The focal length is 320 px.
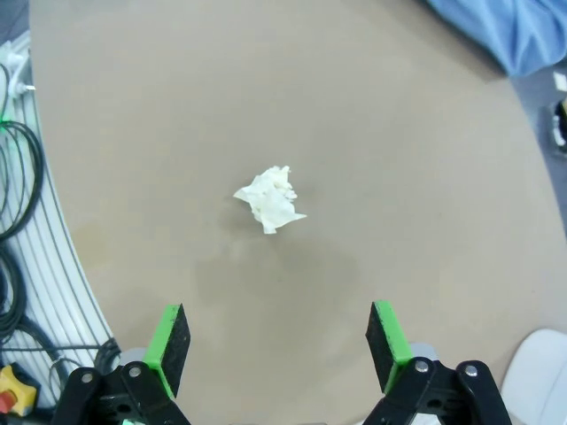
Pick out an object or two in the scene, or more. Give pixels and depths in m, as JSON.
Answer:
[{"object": "paper ball", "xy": [271, 202], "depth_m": 0.310}]

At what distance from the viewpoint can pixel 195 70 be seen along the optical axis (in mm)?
320

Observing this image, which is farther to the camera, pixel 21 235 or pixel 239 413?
pixel 21 235

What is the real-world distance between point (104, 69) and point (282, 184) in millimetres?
260

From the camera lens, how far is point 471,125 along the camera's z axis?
1.090ft

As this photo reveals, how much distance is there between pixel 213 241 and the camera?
0.320 metres

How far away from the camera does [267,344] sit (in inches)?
12.67

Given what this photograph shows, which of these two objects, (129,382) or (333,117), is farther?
(333,117)

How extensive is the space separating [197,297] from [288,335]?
102 millimetres

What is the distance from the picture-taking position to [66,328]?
1.476 feet

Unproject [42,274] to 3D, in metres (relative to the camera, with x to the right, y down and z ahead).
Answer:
(-0.422, 0.092, 0.447)

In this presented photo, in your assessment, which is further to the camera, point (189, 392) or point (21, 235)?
point (21, 235)

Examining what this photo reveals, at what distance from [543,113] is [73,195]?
25.01 inches

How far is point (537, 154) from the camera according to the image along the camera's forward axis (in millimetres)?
337

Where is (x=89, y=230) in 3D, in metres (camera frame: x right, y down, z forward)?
(-0.216, 0.010, 0.315)

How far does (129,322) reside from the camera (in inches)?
12.45

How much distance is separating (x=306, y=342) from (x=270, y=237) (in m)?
0.117

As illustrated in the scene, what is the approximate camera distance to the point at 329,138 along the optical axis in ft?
1.067
